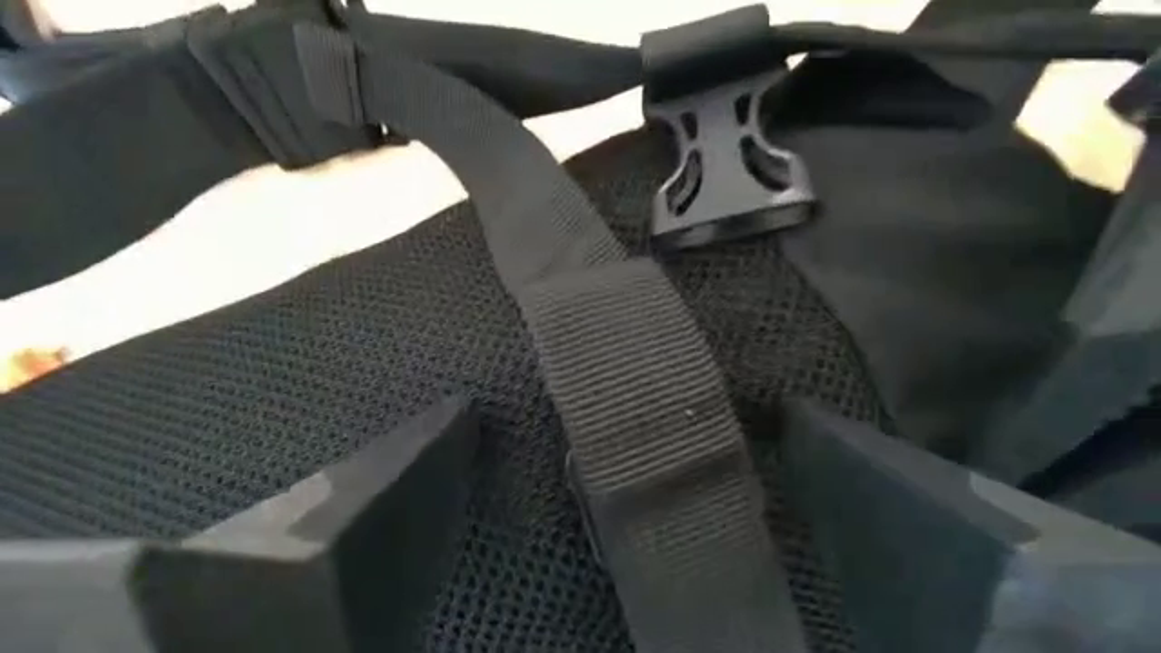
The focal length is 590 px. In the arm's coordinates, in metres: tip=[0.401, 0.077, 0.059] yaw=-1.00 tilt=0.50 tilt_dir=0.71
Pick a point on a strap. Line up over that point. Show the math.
Strap: at (617, 345)
Where the gripper would land: (637, 429)
Gap right in the picture ≈ -0.004 m
Gap up in the picture ≈ 0.014 m
Picture right, in the arm's axes = (cos(yaw), sin(yaw)) = (cos(-1.00), sin(-1.00)) = (0.540, -0.841)
Picture up, in the arm's axes = (-sin(yaw), cos(yaw)) = (0.841, 0.540)
Move = gap right · picture right + gap up · picture up = -0.004 · (0.540, -0.841) + 0.014 · (0.841, 0.540) = (0.010, 0.011) m
New position = tip + move = (0.401, 0.077) + (0.010, 0.011) = (0.411, 0.088) m
Length of the move = √(0.010² + 0.011²) = 0.015 m
Lined up before moving (within 0.02 m)? 0.015 < 0.02, so yes
